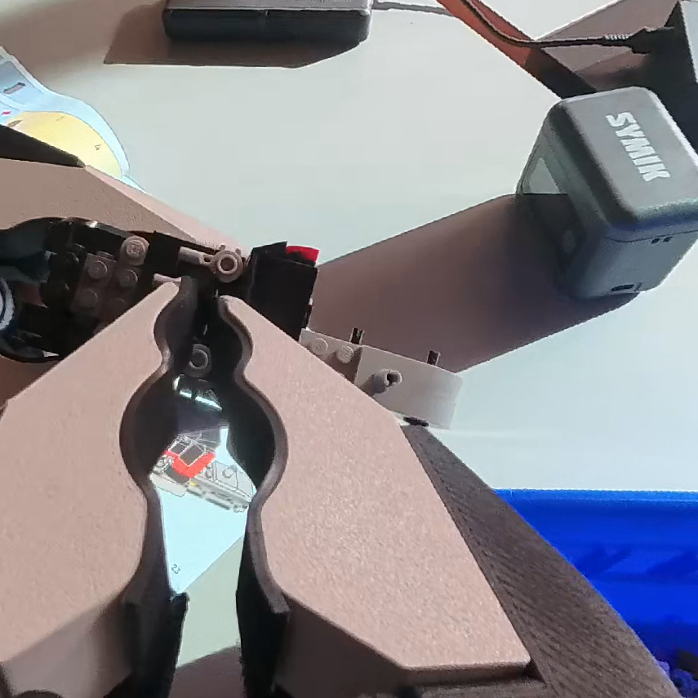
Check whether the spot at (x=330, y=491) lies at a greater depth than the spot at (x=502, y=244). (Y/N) N
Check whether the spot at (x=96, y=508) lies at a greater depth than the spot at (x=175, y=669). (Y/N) N
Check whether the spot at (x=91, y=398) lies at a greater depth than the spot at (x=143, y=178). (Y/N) N
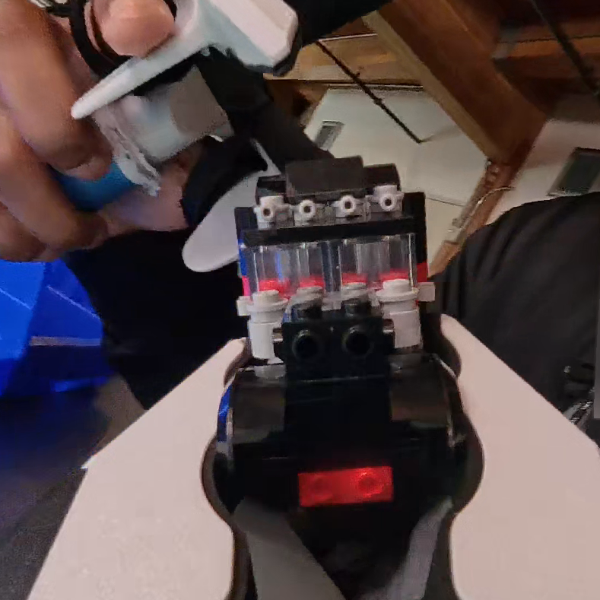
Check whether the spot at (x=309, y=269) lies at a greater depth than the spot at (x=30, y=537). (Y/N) Y
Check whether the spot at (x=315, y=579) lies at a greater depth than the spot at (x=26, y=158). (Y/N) Y
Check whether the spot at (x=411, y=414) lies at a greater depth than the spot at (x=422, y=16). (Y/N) N
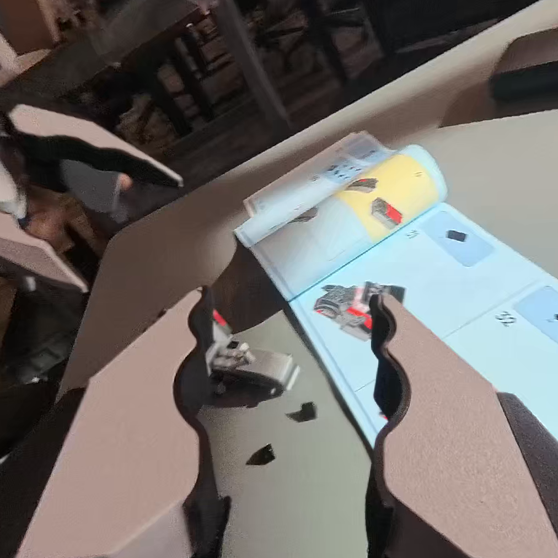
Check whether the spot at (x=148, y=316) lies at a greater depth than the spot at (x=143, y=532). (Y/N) Y
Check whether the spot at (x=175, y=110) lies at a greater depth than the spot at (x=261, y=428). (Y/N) Y
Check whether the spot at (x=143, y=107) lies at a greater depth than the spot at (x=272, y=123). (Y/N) Y
